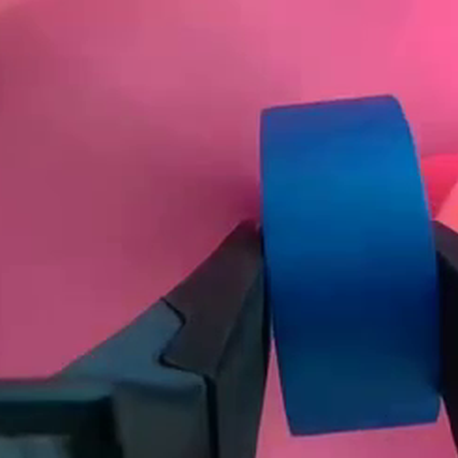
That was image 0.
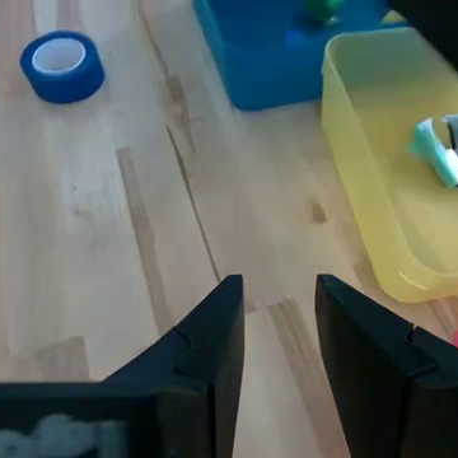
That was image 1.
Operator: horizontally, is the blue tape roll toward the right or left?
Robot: left
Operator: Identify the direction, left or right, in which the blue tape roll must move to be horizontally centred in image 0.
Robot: left
